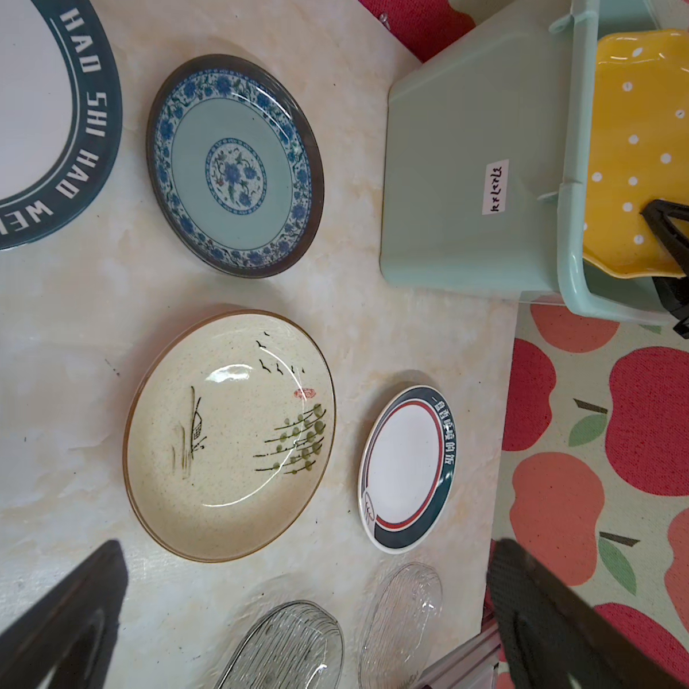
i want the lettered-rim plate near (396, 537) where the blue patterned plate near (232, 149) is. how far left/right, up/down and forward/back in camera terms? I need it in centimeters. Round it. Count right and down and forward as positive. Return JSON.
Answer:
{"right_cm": -16, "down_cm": -36, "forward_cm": -14}
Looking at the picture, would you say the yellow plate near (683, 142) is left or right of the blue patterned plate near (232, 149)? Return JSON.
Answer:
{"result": "right"}
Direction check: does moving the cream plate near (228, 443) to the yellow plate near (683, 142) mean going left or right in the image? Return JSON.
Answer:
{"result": "right"}
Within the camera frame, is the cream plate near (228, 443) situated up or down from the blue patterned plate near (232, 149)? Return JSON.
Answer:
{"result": "down"}
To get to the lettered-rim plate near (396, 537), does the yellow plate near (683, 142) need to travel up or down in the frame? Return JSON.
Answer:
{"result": "down"}
